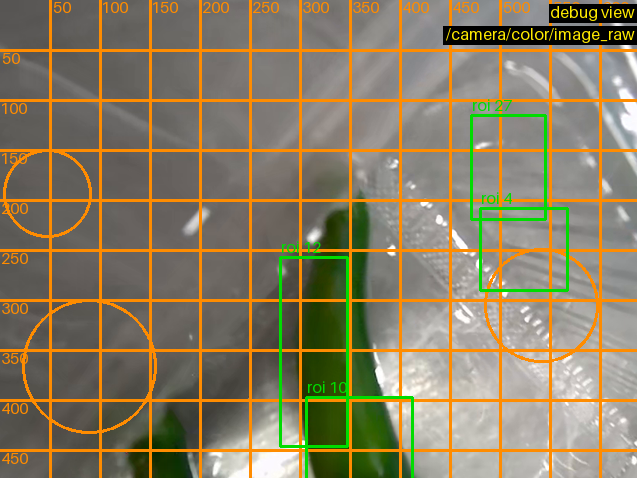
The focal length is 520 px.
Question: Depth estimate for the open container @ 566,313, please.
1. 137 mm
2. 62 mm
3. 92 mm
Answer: 1. 137 mm

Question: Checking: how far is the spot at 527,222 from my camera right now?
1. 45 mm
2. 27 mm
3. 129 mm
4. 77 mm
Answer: 3. 129 mm

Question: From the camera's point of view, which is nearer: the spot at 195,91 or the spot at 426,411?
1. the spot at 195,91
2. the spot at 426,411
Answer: 1. the spot at 195,91

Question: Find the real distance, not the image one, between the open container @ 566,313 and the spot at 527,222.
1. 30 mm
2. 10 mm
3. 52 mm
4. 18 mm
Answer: 1. 30 mm

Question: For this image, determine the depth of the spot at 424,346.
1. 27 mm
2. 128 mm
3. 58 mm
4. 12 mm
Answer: 2. 128 mm

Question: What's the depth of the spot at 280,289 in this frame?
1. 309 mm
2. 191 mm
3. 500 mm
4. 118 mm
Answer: 4. 118 mm

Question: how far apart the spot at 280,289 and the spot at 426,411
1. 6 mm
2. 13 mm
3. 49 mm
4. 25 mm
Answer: 3. 49 mm

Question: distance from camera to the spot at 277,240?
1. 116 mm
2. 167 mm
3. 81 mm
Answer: 1. 116 mm

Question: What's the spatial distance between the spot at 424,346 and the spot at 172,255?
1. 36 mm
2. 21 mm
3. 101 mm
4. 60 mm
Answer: 4. 60 mm

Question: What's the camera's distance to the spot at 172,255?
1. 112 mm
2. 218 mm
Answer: 1. 112 mm

